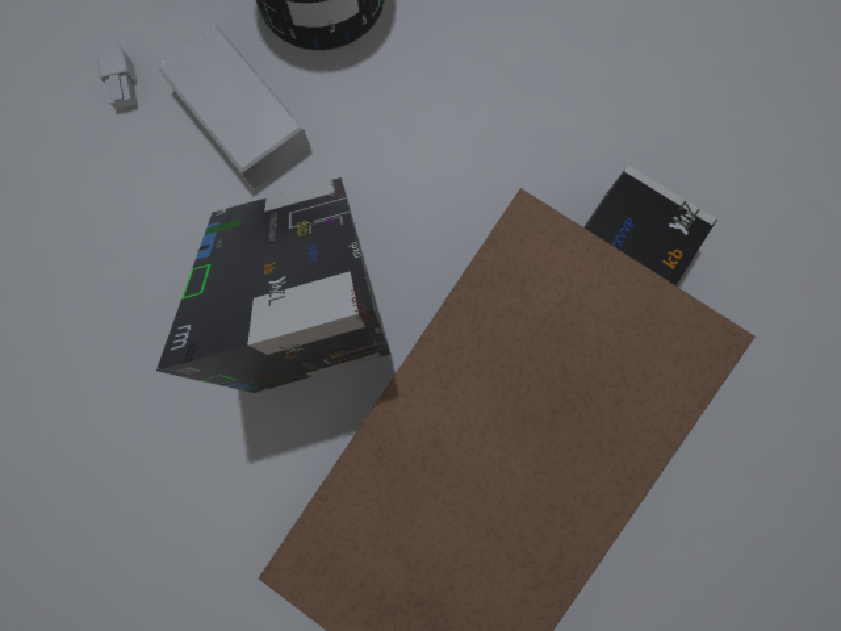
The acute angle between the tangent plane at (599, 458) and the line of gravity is 80 deg.
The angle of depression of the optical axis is 79 deg.
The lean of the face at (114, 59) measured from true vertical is 89 deg.
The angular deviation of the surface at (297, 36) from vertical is 0 deg.
